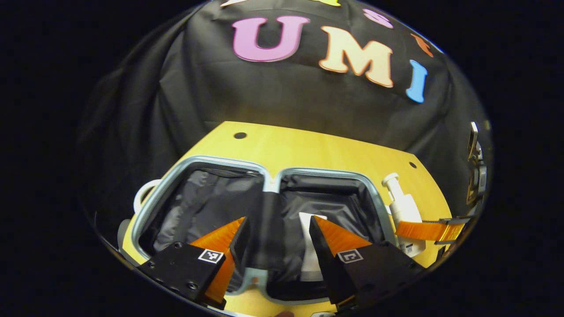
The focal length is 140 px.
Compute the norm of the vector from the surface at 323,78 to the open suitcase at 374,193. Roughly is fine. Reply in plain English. The distance from the surface at 323,78 to the open suitcase at 374,193 is 50 cm.
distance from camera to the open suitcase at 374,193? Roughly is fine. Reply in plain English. By my estimate, the open suitcase at 374,193 is 24 cm from the camera.
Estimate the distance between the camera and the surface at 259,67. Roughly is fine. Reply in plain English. The surface at 259,67 is at a depth of 44 cm.
